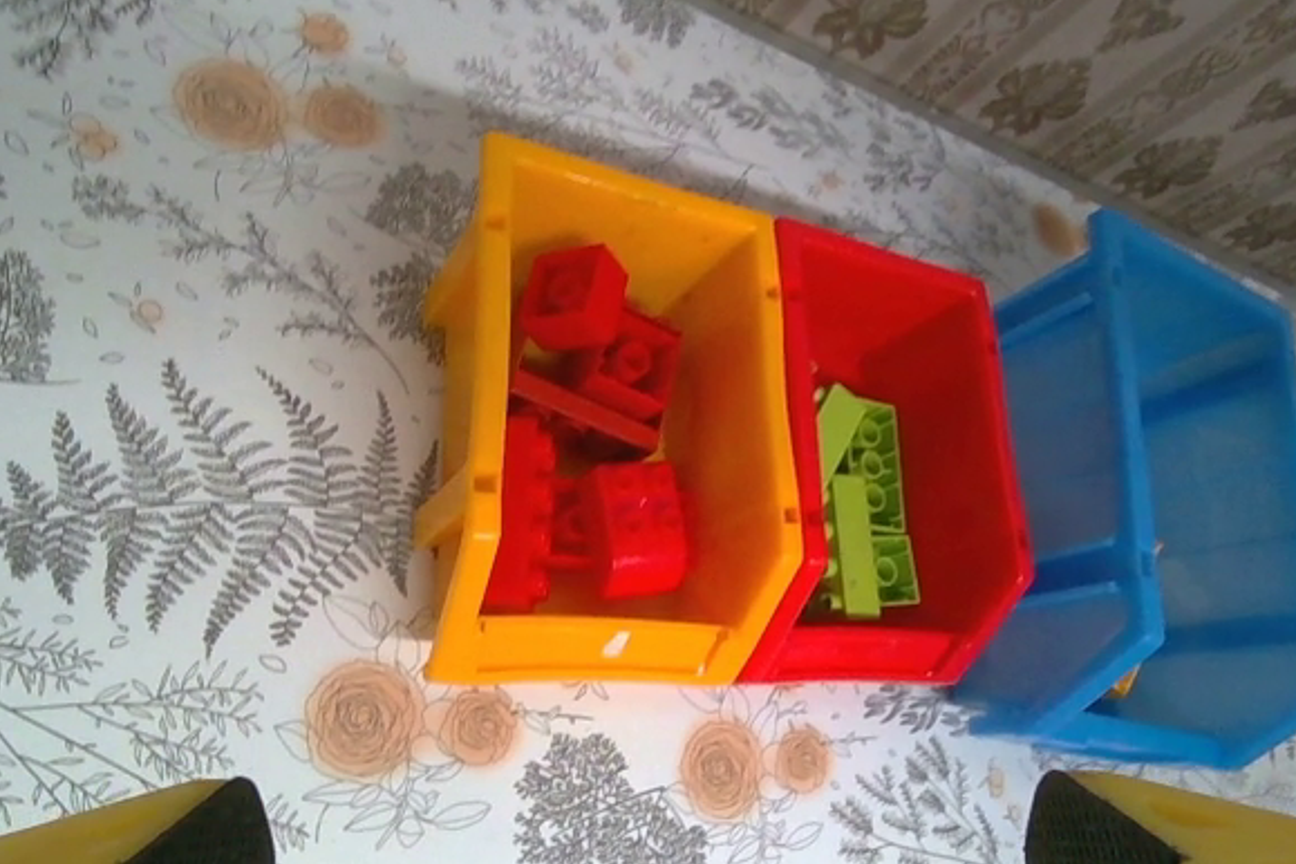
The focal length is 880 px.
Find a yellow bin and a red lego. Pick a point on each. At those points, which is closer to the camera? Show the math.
Yellow bin: pixel (699, 256), depth ~ 35.0 cm
Red lego: pixel (569, 307), depth ~ 31.4 cm
Depths: 31.4 < 35.0
Closer: red lego
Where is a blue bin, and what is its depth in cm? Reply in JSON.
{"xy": [1106, 352], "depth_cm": 38.0}
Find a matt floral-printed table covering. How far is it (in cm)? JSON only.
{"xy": [191, 171], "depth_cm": 32.0}
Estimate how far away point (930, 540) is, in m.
0.403
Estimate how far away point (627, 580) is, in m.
0.318
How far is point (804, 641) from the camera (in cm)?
34.2
